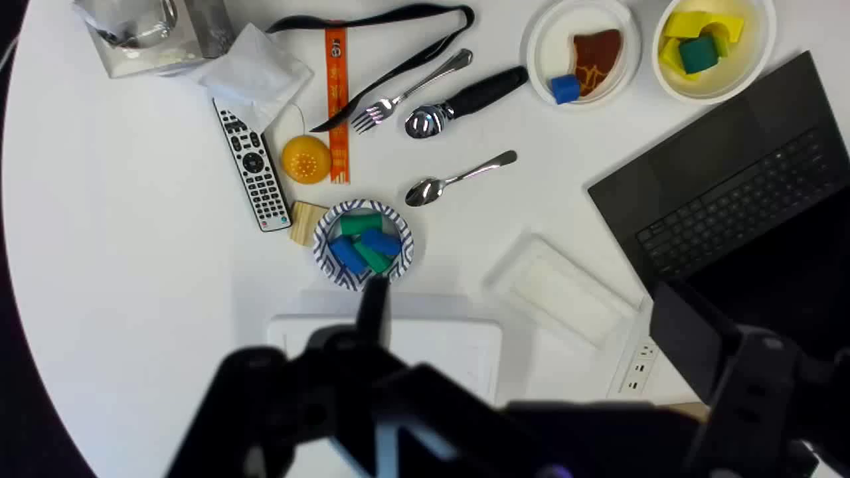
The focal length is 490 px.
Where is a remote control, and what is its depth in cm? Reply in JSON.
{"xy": [252, 162], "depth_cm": 69.3}
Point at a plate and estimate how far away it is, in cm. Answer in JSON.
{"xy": [553, 46], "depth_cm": 65.9}
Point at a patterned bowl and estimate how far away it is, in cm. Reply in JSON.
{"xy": [322, 248], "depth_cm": 75.6}
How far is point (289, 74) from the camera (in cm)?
65.9
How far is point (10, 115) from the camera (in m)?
0.68
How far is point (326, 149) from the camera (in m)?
0.71
